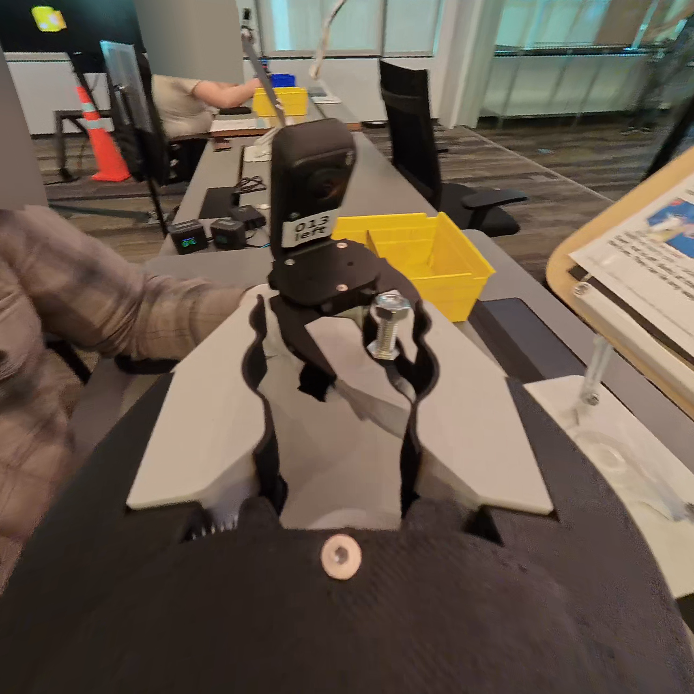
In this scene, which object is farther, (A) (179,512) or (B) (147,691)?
(A) (179,512)

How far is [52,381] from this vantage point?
321mm

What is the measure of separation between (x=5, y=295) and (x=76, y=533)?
335 mm

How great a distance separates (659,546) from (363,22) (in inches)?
218.16

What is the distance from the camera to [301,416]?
1.357 feet

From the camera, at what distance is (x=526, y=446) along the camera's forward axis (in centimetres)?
7.3

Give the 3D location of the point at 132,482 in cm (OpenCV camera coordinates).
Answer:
(-4.2, 2.6, 6.4)

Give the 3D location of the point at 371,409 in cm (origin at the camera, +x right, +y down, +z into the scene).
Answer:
(1.2, 3.2, 17.1)

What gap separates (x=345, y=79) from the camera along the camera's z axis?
13.652ft

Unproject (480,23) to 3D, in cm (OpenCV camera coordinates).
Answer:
(161.7, -395.9, 383.3)

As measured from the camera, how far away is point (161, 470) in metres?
0.066

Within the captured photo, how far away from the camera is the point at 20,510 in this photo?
261mm

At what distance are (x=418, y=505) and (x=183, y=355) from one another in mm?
388

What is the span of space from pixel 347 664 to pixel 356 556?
12 mm

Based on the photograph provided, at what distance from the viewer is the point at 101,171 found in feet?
9.826

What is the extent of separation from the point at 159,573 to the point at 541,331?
59.1 cm

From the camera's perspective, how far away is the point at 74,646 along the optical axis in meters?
0.042

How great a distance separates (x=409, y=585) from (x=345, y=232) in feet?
1.995

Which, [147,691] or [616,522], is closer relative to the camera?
[147,691]

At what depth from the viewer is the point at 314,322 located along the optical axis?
0.196 metres
